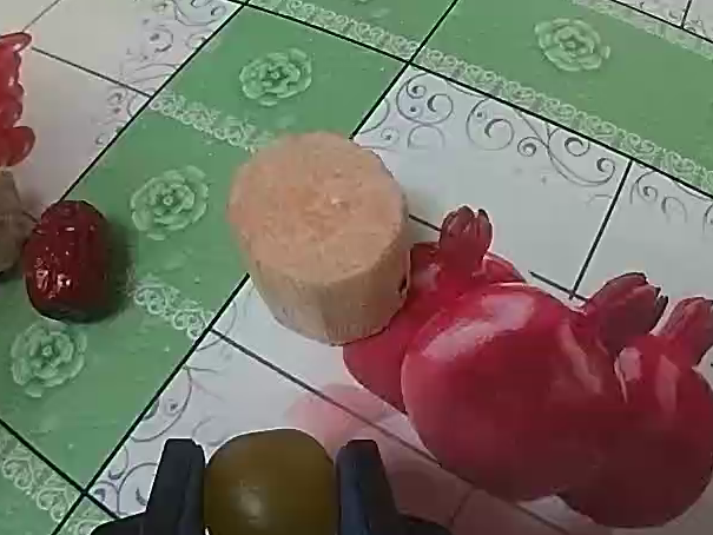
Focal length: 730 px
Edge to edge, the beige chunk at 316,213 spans 3.3 centimeters.
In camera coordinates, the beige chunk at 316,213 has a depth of 14.1 centimeters.
